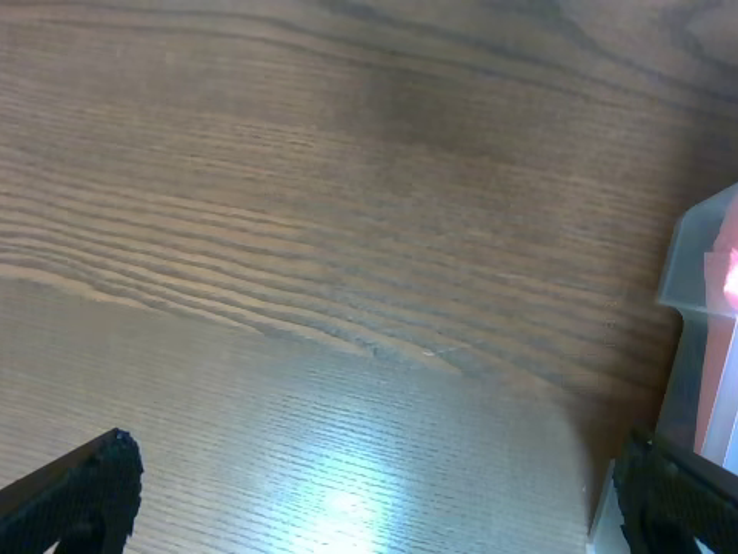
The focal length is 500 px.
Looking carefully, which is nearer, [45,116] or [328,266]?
[328,266]

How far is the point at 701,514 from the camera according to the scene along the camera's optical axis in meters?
0.064

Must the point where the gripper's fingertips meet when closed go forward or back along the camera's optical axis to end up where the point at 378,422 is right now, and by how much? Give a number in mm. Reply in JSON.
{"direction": "forward", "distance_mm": 236}

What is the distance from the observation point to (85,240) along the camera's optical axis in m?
0.356

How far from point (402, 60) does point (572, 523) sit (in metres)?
0.325

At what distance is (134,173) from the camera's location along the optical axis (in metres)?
0.355

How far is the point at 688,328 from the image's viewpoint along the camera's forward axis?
315 millimetres

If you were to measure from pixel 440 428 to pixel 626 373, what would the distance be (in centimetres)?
12.4

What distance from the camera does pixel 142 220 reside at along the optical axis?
1.158 ft

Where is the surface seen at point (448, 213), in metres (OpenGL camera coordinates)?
(0.053, 0.042, -0.333)

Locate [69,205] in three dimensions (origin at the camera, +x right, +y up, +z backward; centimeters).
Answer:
(-21.7, 5.2, -35.9)

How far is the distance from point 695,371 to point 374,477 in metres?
0.213

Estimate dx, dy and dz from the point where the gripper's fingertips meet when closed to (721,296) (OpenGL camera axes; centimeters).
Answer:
(15.9, 2.5, -12.6)

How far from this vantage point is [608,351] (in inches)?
12.59

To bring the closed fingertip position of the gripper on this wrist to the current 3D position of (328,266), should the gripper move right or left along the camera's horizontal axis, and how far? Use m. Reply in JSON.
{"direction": "left", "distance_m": 0.026}

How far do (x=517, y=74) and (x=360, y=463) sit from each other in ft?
0.917

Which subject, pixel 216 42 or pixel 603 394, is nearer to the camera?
pixel 603 394

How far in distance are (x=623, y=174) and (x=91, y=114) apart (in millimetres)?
373

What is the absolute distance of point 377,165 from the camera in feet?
1.112

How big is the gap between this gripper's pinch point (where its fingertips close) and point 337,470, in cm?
25.6

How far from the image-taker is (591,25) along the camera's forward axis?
0.329 meters

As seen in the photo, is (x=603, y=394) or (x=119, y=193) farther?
(x=119, y=193)

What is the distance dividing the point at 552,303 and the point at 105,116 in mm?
340

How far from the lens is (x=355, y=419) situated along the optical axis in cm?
33.3

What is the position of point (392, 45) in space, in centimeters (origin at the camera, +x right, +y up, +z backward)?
(1.6, 15.8, -34.1)
